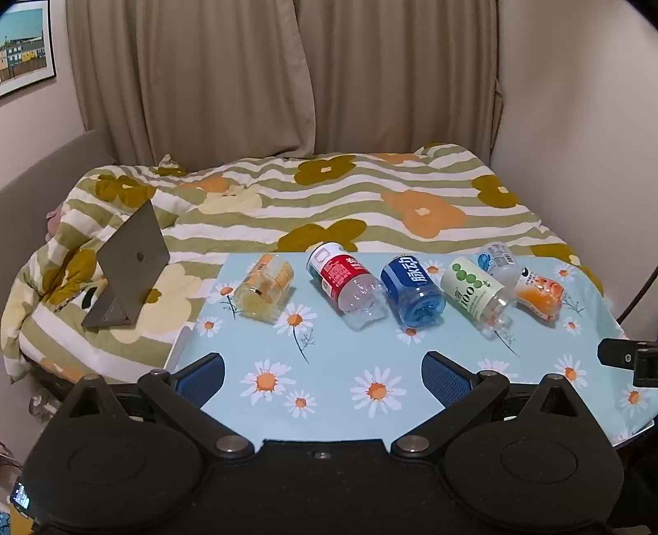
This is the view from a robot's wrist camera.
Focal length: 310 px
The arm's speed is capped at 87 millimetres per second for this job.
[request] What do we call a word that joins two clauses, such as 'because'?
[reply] A word that joins clauses is called a conjunction.
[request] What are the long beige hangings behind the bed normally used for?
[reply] Blocking light and giving privacy
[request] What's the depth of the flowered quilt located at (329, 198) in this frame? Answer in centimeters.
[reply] 103.5 cm.
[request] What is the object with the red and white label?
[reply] A plastic bottle
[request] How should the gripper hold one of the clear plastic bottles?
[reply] Gently, so it isn't crushed
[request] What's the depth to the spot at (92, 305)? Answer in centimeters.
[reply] 71.4 cm.
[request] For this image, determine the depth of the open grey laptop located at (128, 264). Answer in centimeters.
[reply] 64.5 cm.
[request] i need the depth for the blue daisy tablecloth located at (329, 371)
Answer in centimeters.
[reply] 36.1 cm.
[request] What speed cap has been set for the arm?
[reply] The arm's speed is capped at 87 millimetres per second.
